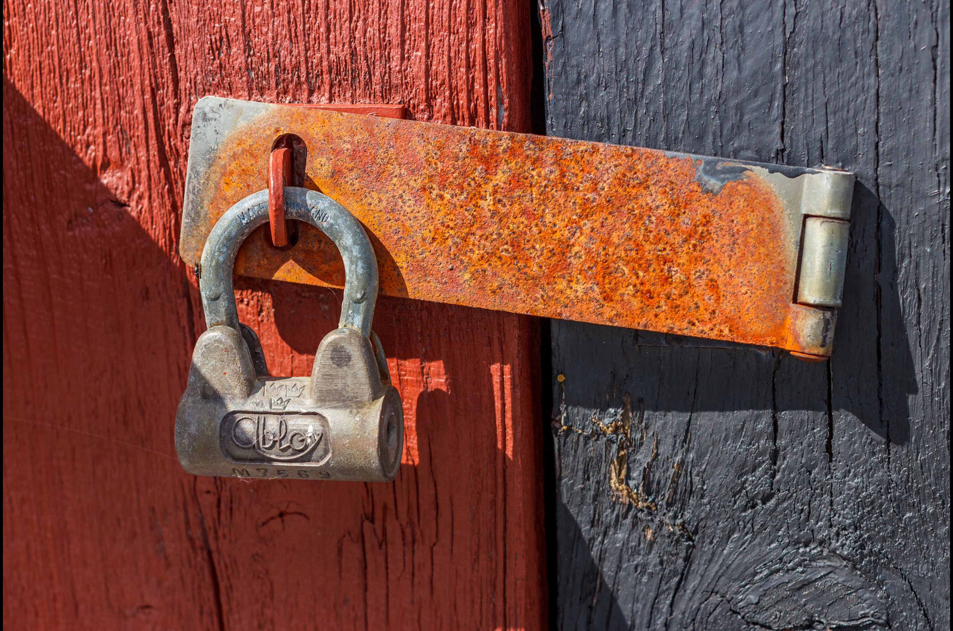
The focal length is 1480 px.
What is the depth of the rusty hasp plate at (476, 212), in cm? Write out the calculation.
Edges: (183, 190), (844, 267)
Real size ≈ 17.4 cm
Apparent size = √((844 - 183)² + (267 - 190)²) = 665 px
Depth = focal length × real size / apparent size = 1480 × 17.4 / 665 = 38.7 cm
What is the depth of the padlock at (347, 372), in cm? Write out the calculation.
Edges: (288, 186), (288, 478)
Real size ≈ 7.5 cm
Apparent size = 478 - 186 = 292 px
Depth = focal length × real size / apparent size = 1480 × 7.5 / 292 = 38.0 cm
